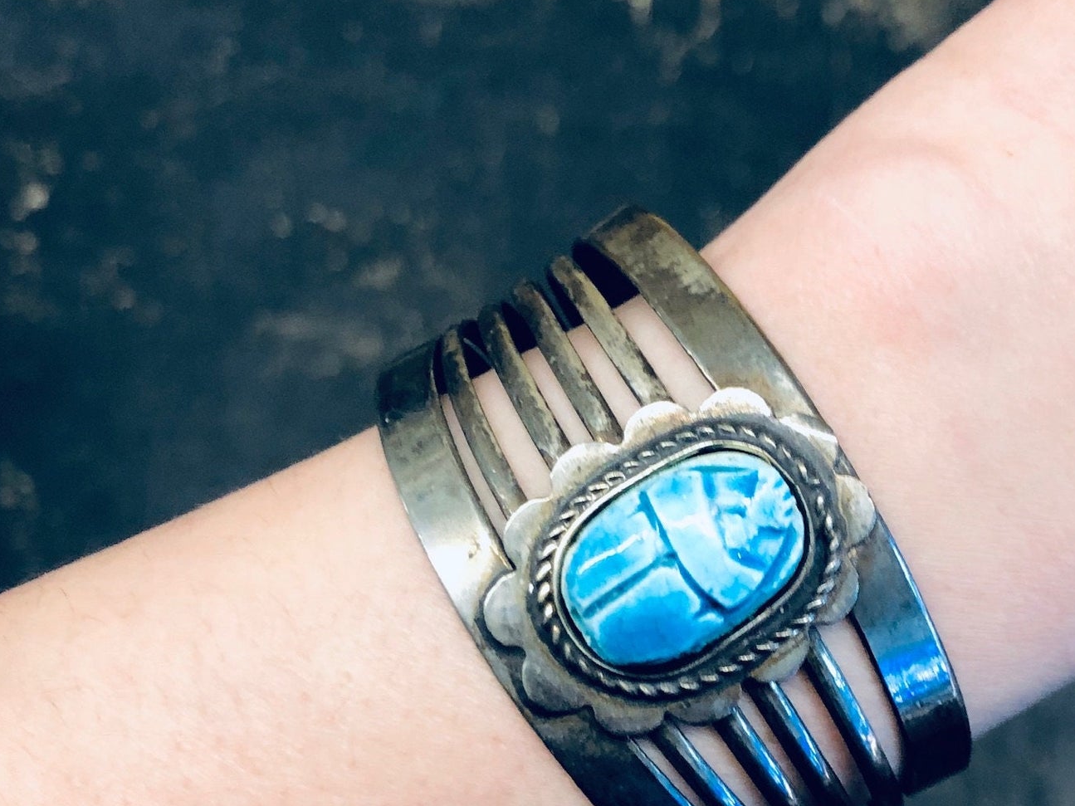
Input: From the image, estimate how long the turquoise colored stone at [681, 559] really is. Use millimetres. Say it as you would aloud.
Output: Twenty-four millimetres
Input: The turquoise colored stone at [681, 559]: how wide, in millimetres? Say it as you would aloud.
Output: Sixteen millimetres
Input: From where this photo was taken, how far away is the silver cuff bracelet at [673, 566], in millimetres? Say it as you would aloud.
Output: One hundred thirty-eight millimetres
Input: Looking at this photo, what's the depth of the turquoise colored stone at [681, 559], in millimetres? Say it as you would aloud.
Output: One hundred thirty-eight millimetres
